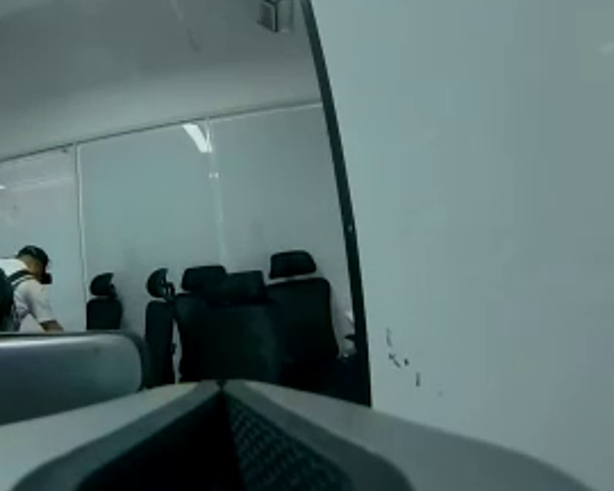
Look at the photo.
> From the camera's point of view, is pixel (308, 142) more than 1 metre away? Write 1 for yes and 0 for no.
1
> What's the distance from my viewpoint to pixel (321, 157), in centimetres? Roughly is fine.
258 centimetres.
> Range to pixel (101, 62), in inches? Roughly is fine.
95 inches.
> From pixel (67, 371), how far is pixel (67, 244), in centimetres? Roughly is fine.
301 centimetres.
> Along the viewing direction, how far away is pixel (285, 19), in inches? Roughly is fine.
96 inches.
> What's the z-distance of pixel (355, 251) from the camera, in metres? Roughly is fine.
0.29 metres.
